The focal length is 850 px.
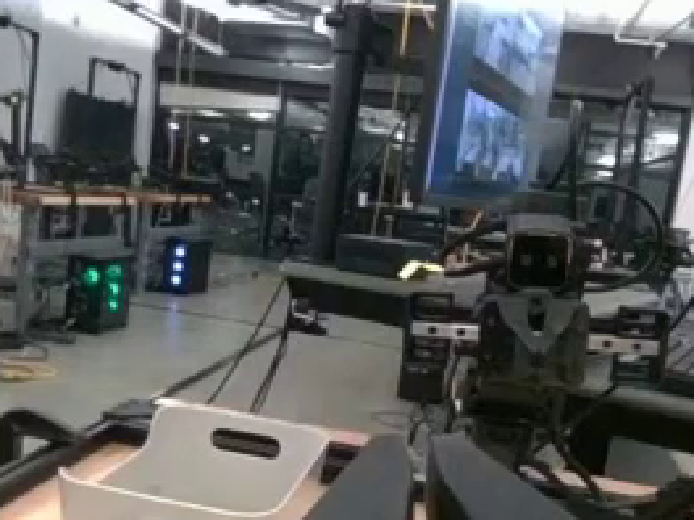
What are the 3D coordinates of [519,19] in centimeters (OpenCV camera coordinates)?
(27.7, -38.4, 140.3)

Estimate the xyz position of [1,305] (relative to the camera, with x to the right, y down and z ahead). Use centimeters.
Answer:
(-191.4, 25.8, 469.2)

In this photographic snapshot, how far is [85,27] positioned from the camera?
5.898 m

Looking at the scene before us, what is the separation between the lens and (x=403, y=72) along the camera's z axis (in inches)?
54.00

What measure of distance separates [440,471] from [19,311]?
472.6 centimetres

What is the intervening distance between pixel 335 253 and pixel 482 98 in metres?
0.326

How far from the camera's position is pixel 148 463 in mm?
652

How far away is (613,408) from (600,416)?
20mm

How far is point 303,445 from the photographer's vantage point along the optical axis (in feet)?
2.154

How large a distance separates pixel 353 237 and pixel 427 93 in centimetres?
24.7

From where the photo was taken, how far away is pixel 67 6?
5852mm

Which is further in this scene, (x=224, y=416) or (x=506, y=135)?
(x=506, y=135)

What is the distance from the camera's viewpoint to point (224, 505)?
0.666 m

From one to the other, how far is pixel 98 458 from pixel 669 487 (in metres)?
0.509

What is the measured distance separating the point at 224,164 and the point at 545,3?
4.615 m

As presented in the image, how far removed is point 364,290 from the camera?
4.055ft

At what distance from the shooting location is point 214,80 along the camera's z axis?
600.6cm

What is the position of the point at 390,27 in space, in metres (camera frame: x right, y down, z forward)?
(0.068, -0.362, 1.369)

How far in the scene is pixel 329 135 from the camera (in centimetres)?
133.0
